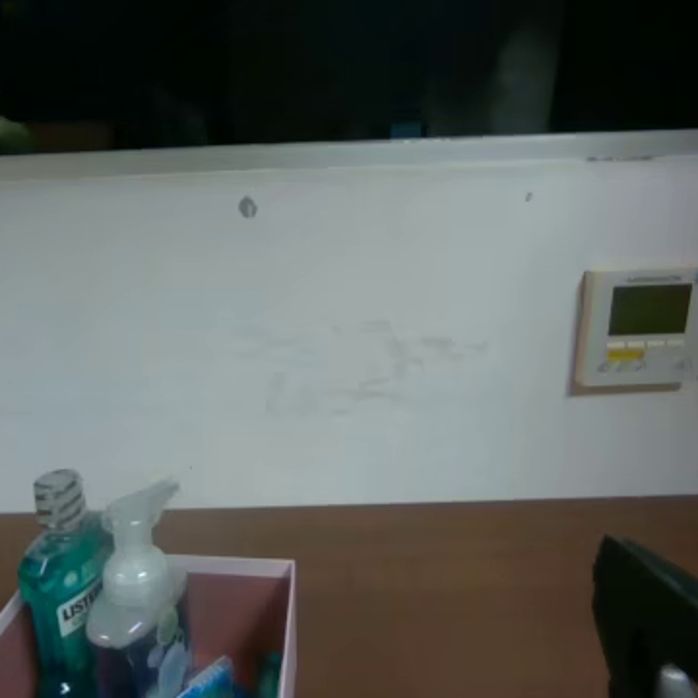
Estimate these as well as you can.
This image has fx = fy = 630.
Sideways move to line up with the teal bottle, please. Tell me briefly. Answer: Something like 13.1 cm left.
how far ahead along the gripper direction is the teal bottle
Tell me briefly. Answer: Approx. 24.8 cm.
